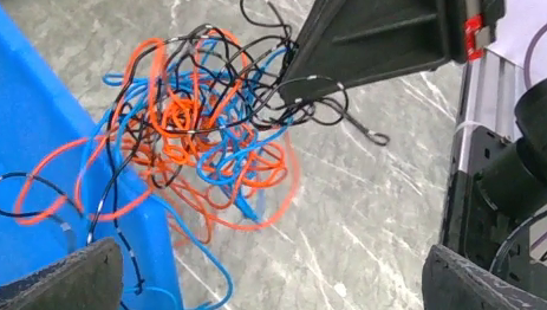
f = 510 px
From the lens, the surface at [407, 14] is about 237 mm away.
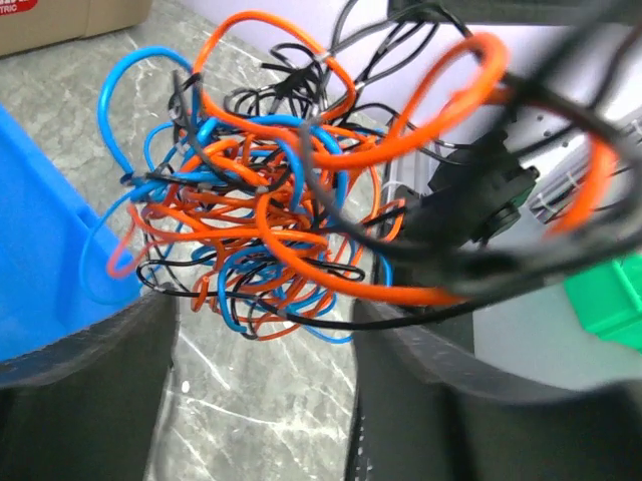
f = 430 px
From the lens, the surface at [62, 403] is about 57 mm away.
